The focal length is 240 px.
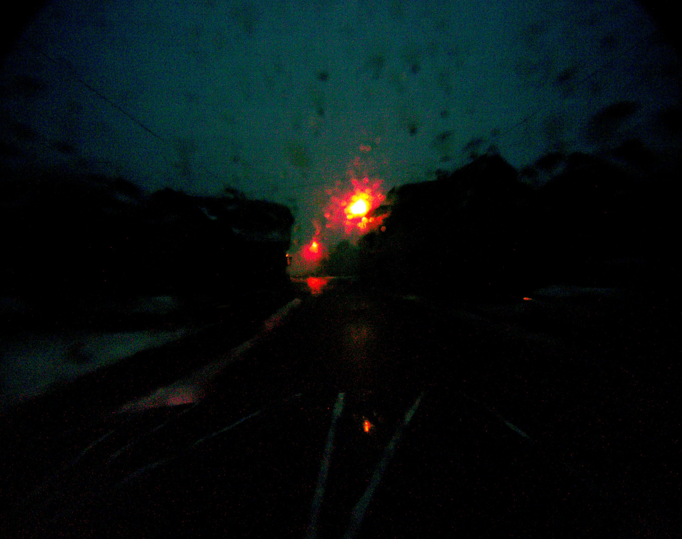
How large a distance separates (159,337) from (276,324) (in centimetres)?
269

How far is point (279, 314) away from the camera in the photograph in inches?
362

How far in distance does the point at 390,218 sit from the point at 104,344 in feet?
85.9

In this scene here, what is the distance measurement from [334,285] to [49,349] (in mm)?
22765

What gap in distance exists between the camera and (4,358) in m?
4.03

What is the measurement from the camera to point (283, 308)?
10517 millimetres

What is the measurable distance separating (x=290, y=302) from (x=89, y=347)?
27.7ft

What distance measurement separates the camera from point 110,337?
5.38 m

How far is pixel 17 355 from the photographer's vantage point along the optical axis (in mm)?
4355

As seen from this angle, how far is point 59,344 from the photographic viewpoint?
194 inches

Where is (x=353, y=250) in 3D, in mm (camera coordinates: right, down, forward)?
(3343, -6724, 72832)

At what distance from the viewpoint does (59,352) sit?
460cm

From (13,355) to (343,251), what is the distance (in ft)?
221

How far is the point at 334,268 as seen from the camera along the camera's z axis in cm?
7102

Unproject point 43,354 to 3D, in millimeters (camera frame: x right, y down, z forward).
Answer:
(-5497, 1515, 4408)

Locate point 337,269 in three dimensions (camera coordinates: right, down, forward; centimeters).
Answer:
(-136, -67, 7140)

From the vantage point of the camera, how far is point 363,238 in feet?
105
